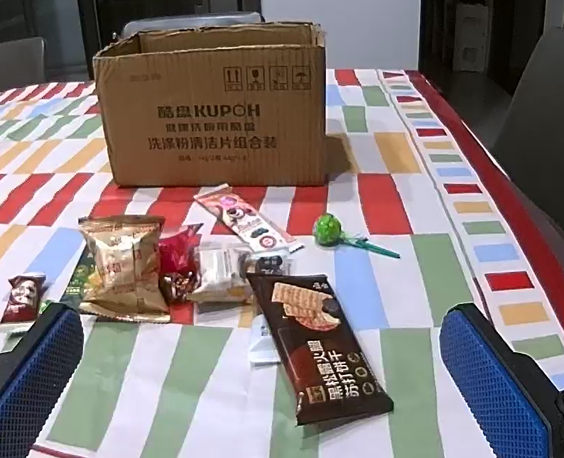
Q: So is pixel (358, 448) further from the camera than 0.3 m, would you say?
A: no
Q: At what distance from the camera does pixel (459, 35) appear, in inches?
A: Roughly 125.3 in.
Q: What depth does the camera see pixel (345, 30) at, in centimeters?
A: That's 148.1 cm.
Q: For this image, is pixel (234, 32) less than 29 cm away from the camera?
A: no
